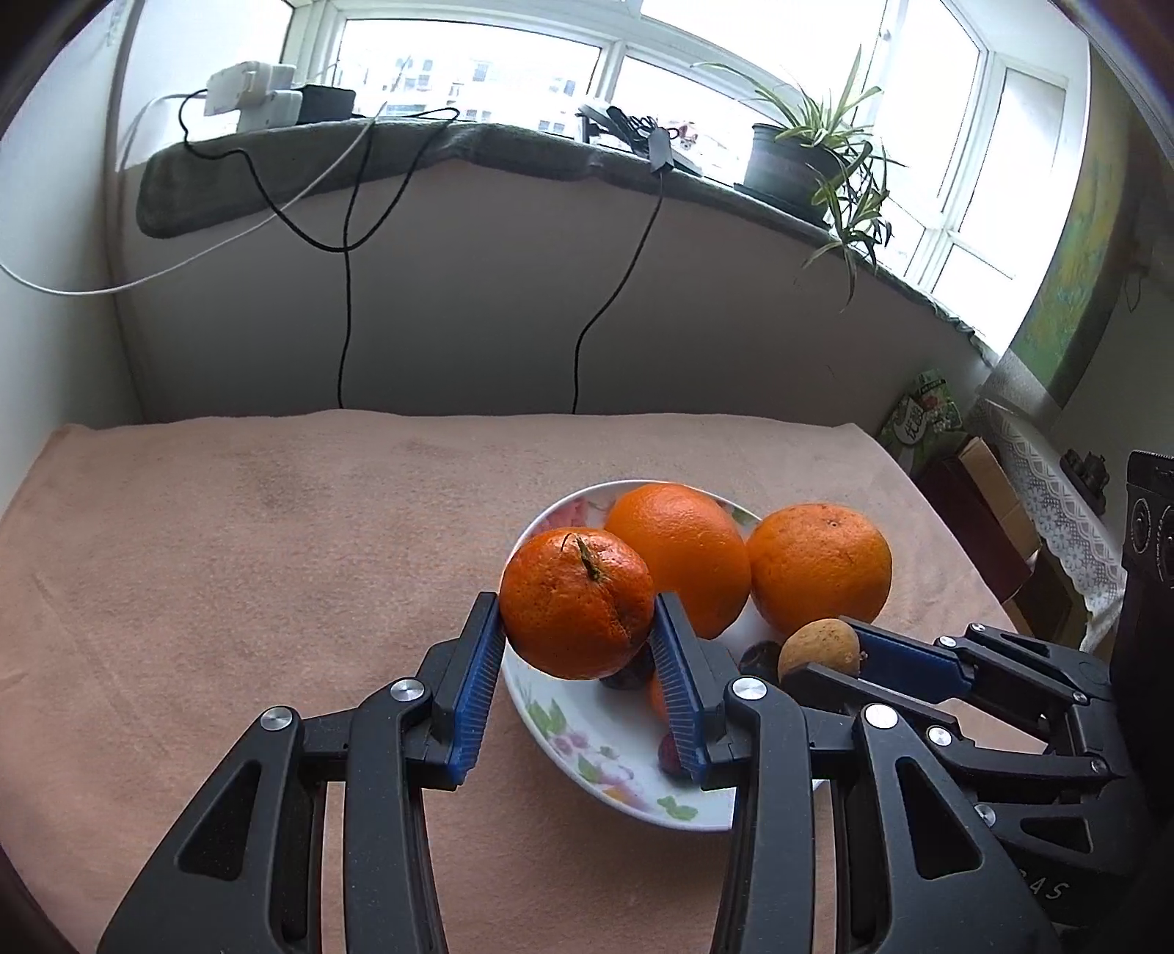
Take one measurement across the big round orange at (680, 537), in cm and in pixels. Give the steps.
Real size ≈ 6.9 cm
Edge pixels: (637, 488), (742, 608)
Size in pixels = √((742 − 637)² + (608 − 488)²) = 159 px
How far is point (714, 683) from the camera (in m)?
0.079
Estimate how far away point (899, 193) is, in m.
1.150
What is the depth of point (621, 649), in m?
0.102
